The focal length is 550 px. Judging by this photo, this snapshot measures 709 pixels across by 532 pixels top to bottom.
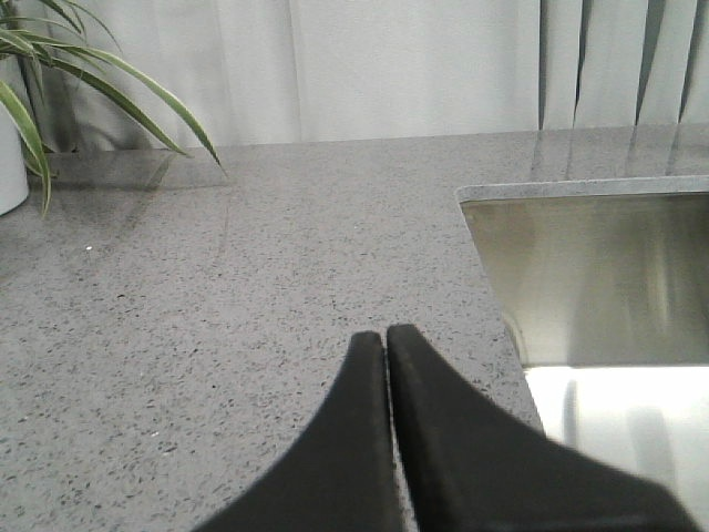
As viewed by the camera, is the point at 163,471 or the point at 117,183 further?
the point at 117,183

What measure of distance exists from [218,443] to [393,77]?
18.94 inches

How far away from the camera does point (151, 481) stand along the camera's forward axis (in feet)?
0.707

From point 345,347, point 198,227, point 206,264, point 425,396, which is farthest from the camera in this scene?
point 198,227

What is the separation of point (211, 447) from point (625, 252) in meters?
0.389

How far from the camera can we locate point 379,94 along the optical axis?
0.623 m

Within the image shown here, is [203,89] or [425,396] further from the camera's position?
[203,89]

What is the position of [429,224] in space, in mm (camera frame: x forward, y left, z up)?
(419, -67, 12)

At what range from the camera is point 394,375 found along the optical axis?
9.5 centimetres

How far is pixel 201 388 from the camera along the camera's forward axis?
26.3 centimetres

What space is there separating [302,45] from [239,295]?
36.1 centimetres

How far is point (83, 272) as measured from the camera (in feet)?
1.247

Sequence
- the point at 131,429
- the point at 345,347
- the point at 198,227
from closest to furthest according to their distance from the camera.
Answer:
1. the point at 131,429
2. the point at 345,347
3. the point at 198,227

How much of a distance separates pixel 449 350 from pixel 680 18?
0.554 meters

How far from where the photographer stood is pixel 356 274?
355mm

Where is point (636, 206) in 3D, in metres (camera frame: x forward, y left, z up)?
(0.479, -0.256, 0.029)

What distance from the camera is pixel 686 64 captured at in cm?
62.5

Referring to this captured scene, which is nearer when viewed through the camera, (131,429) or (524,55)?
(131,429)

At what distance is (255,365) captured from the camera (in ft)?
0.907

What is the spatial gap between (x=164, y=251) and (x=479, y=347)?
241 millimetres

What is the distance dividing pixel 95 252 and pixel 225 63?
0.985ft

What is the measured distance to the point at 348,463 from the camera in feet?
0.219

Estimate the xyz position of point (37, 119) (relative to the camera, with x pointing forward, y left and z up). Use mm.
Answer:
(656, 363, 144)
